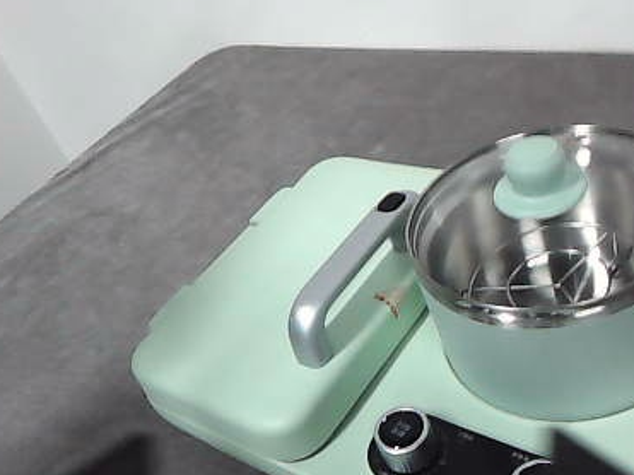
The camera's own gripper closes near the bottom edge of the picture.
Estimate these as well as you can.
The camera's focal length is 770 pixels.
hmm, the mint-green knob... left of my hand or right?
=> right
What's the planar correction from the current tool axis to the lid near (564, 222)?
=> right: 0.120 metres; down: 0.056 metres
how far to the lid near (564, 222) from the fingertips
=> around 0.327 metres
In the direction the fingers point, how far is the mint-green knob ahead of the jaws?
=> around 0.287 metres
